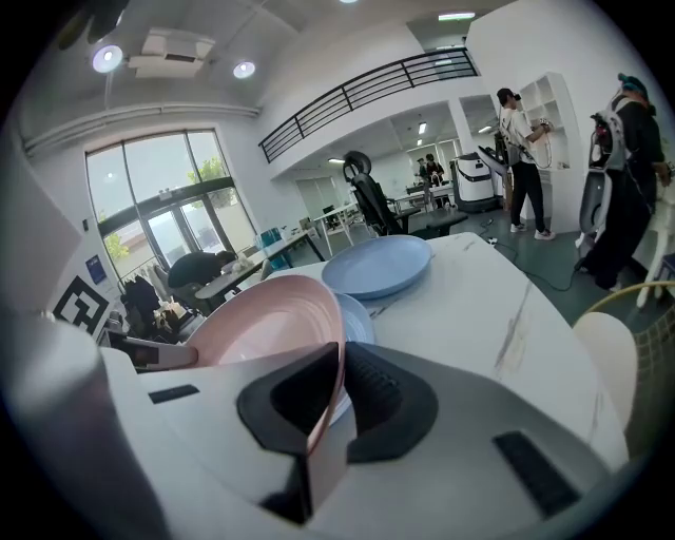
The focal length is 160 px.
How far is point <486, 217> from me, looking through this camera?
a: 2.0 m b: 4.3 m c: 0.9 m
a: 2.0 m
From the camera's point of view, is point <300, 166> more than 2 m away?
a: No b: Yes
b: Yes
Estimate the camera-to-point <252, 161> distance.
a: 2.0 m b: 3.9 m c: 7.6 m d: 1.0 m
b: 3.9 m
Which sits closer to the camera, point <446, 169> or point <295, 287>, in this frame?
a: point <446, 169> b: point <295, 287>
b: point <295, 287>
